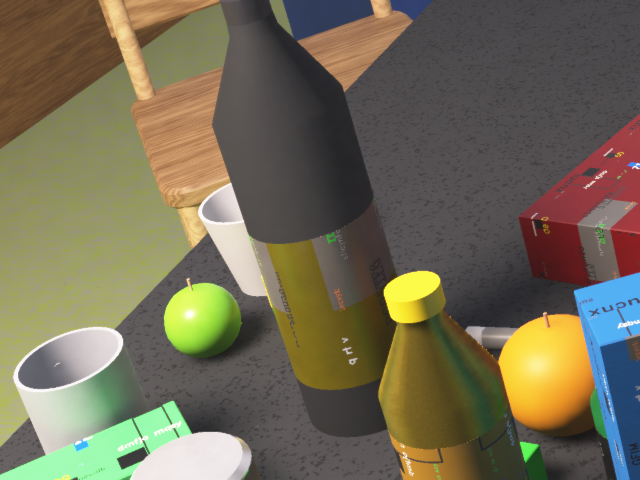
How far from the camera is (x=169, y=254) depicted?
112.49 inches

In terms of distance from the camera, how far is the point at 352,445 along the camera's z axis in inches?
40.56

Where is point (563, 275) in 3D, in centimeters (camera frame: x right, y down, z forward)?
(18.4, 2.7, 114.1)

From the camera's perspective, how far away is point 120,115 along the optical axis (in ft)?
11.909

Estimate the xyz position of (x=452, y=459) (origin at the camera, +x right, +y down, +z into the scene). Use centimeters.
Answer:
(7.0, 11.5, 79.4)

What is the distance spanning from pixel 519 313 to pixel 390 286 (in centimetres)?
35.1

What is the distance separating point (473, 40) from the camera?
165.7cm

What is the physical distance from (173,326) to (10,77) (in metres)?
2.626

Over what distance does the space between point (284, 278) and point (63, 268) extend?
2001 millimetres

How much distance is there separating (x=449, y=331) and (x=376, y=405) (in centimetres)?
25.0

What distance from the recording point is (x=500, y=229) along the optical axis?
1.249 metres

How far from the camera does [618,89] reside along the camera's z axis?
143.4cm

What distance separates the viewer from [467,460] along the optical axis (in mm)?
795

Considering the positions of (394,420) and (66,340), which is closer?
(394,420)

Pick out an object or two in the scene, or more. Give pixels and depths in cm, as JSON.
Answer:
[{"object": "mug", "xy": [85, 397], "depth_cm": 98.3}]

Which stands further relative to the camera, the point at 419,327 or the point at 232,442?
the point at 232,442

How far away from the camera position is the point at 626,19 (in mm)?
1587

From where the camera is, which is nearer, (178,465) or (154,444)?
(178,465)
